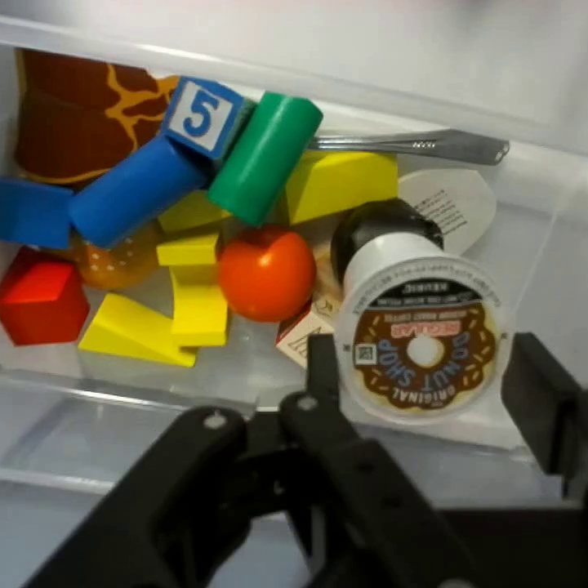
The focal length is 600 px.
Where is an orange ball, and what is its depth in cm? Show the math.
Position in the image: (267, 266)
Endpoints: (267, 225), (267, 322)
Size in the image = 322 − 225 = 97 px
Actual size ≈ 4.9 cm
Depth = focal length × actual size ÷ size in the image = 600 × 4.9 ÷ 97 = 30.3 cm
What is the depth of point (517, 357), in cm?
15.7
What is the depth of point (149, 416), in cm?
36.4
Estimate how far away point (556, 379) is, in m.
0.136
